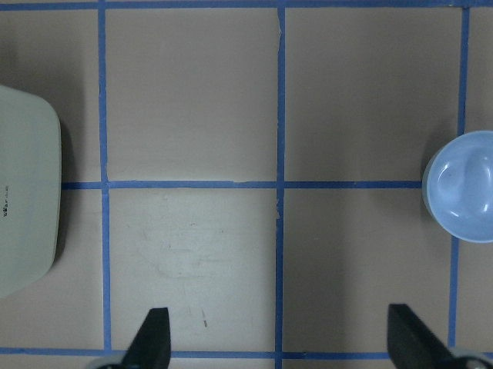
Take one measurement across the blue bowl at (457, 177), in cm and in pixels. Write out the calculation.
True size ≈ 11.9 cm
Opposite edges: (457, 137), (457, 237)
Size in pixels = 237 − 137 = 100 px
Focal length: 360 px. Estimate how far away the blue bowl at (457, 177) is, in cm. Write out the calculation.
Distance from the camera = focal length × true size / size in pixels = 360 × 11.9 / 100 = 42.8 cm
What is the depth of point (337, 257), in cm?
49.0
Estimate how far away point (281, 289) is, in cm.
49.4
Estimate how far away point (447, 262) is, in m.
0.489
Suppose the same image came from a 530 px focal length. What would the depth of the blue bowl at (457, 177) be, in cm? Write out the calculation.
Distance from the camera = focal length × true size / size in pixels = 530 × 11.9 / 100 = 63.1 cm
